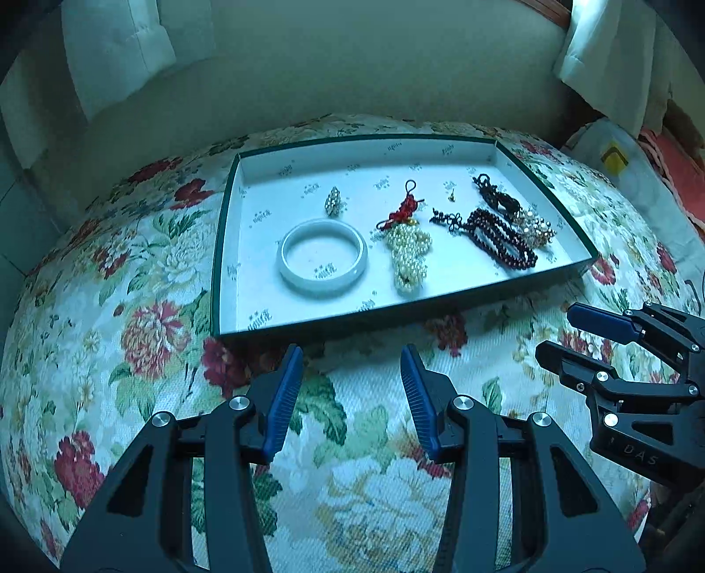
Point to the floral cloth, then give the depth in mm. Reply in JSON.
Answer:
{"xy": [146, 326], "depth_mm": 170}

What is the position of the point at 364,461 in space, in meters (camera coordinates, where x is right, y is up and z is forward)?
(0.007, -0.100, 0.130)

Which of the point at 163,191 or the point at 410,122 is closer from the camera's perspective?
the point at 163,191

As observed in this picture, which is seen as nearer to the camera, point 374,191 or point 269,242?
point 269,242

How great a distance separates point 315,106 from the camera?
0.424 m

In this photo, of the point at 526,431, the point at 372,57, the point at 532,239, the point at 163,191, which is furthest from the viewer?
the point at 372,57

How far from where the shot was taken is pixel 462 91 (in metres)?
0.454

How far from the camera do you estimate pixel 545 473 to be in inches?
1.71

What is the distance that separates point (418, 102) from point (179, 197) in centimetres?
48.4

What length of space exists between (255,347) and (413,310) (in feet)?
0.325

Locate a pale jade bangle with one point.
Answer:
(323, 257)

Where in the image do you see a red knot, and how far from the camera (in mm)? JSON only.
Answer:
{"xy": [403, 211], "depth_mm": 216}

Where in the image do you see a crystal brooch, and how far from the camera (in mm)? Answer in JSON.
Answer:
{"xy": [334, 201], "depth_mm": 235}

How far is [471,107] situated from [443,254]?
0.511 metres

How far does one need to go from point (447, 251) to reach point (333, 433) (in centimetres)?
16.5

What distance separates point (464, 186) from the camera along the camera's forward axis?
0.905ft

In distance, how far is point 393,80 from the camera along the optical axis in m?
0.418

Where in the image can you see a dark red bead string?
[498, 240]

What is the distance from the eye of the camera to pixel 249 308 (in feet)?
0.600

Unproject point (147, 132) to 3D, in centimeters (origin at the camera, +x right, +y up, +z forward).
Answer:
(-38.0, 28.2, 33.7)

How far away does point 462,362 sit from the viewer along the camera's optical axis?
0.539 ft

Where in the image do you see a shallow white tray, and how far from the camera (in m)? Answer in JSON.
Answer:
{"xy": [247, 304], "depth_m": 0.184}

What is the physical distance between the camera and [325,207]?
23.7cm
